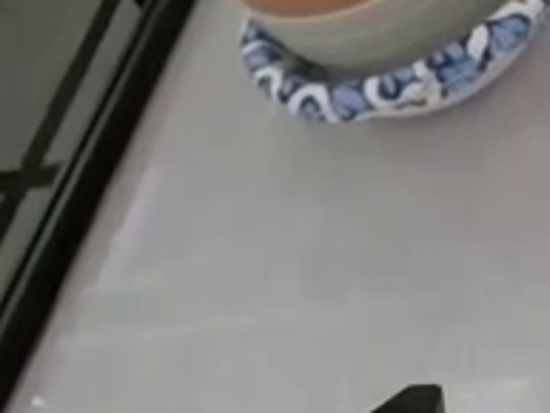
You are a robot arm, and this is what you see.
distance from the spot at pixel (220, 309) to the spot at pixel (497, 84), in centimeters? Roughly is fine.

About 20 centimeters, straight-line.

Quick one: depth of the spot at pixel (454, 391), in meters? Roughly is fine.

Maybe 0.40 meters.

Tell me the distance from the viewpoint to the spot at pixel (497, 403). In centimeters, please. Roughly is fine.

Roughly 39 centimeters from the viewpoint.

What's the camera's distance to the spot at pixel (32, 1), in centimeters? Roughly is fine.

It's about 320 centimeters away.

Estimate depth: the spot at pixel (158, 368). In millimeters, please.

That's 503 millimeters.

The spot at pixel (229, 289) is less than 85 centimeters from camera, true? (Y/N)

Y.

